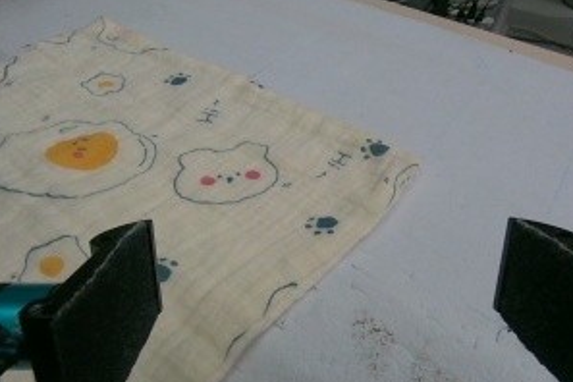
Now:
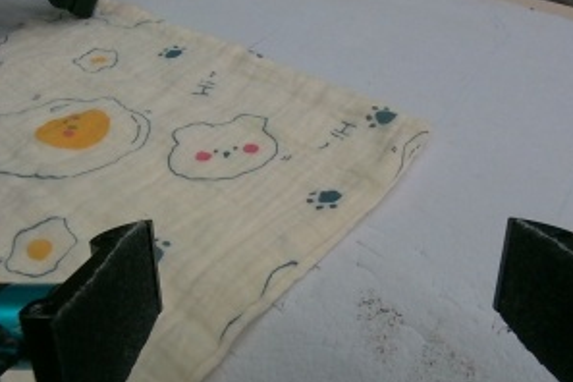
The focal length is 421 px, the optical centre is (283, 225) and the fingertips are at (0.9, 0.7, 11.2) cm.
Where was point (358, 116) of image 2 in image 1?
[353, 147]
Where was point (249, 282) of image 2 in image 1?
[253, 301]
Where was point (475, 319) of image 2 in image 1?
[459, 339]
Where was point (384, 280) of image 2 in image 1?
[377, 302]
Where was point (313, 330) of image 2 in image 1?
[311, 348]
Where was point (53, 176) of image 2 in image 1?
[63, 196]
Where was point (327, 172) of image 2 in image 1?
[324, 200]
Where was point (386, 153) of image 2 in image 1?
[379, 183]
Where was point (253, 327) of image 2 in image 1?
[256, 343]
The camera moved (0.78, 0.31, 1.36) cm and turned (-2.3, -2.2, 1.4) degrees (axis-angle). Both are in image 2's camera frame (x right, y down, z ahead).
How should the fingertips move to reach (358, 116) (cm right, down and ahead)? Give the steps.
In image 1: (353, 147)
Lens distortion: small
Corrected for the turn = (353, 147) rotated by (2.3, 2.2, -1.4) degrees = (368, 127)
Parallax in y = 127 - 116 = 11 px
Pixels from centre = 127 - 225 = -98 px
Depth = (focal length * move down - pixels from centre * move ahead) / parallax = (421 * 0.31 - (-98) * 1.36) / 11 = (130.51 - (-133.28)) / 11 = 263.79 / 11 = 24.0 cm
Right of the camera = (x - centre x) * depth / focal length = (358 - 283) * 24.0 / 421 = 4.3 cm
Down from the camera = (y - centre y) * depth / focal length = (116 - 225) * 24.0 / 421 = -6.2 cm
Offset = (right, down, depth) - fingertips = (4.3, -6.2, 24.0) - (0.9, 0.7, 11.2) = (3.4, -6.9, 12.8) cm
Is that point where the fingertips would close? no
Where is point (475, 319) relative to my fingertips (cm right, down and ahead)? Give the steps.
In image 1: (459, 339)
Lens distortion: small
Corrected for the turn = (459, 339) rotated by (2.3, 2.2, -1.4) degrees = (479, 318)
Parallax in x = 479 - 475 = 4 px, too small to triangulate
Estimated depth ~ 15.5 cm
Right of the camera = (x - centre x) * depth / focal length = (475 - 283) * 15.5 / 421 = 7.1 cm
Down from the camera = (y - centre y) * depth / focal length = (319 - 225) * 15.5 / 421 = 3.5 cm
Offset = (right, down, depth) - fingertips = (7.1, 3.5, 15.5) - (0.9, 0.7, 11.2) = (6.2, 2.8, 4.3) cm
Is that point where the fingertips would close? no
